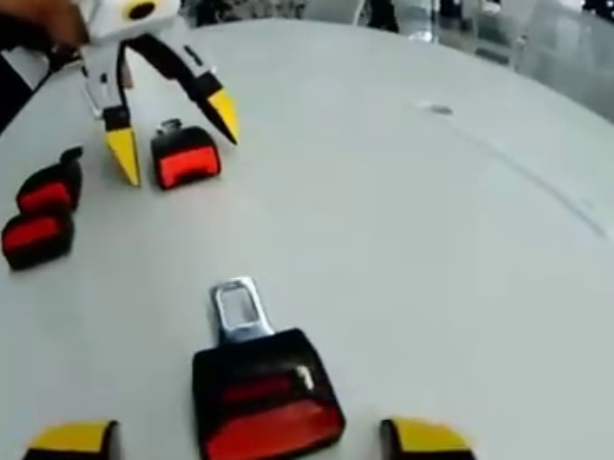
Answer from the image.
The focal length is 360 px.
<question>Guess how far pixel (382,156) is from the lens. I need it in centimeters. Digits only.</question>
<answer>30.2</answer>
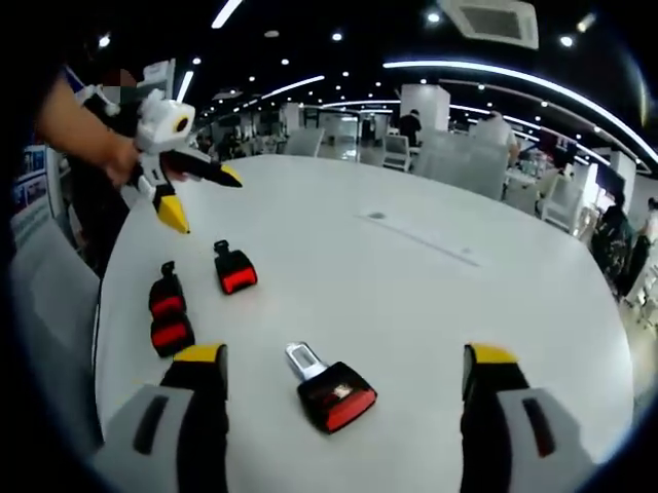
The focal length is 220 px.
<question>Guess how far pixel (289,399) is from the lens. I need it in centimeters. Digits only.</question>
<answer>15.0</answer>
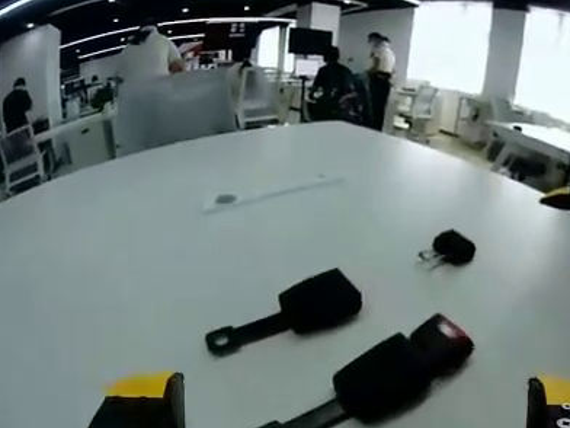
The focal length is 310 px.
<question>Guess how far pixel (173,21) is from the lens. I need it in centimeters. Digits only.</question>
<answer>541.3</answer>
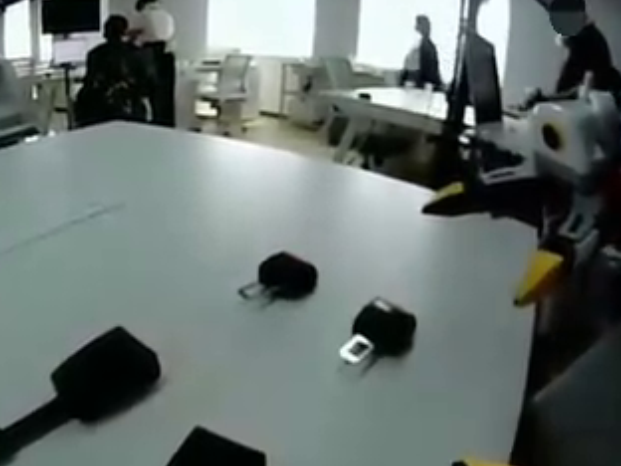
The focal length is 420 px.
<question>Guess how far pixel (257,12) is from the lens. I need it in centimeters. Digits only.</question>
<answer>467.5</answer>
